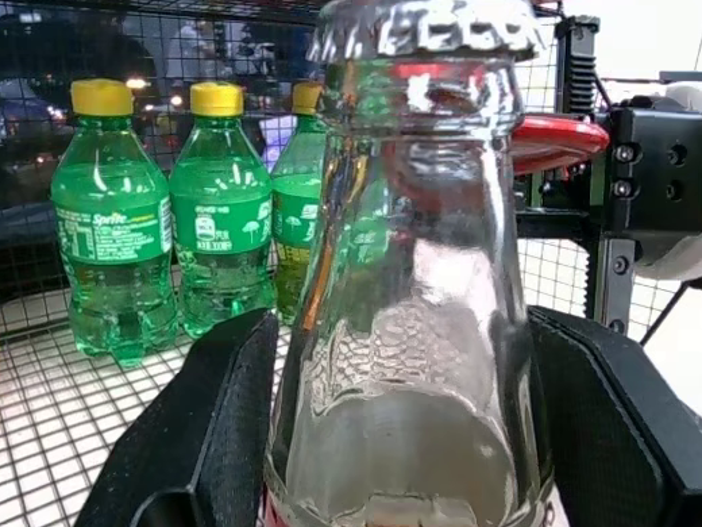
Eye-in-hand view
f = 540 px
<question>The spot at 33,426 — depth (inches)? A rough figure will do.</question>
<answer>about 11 in</answer>
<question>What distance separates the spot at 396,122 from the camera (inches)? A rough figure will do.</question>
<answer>about 3 in</answer>
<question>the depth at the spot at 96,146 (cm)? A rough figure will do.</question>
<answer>about 29 cm</answer>
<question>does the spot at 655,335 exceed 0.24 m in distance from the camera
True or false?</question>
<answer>true</answer>
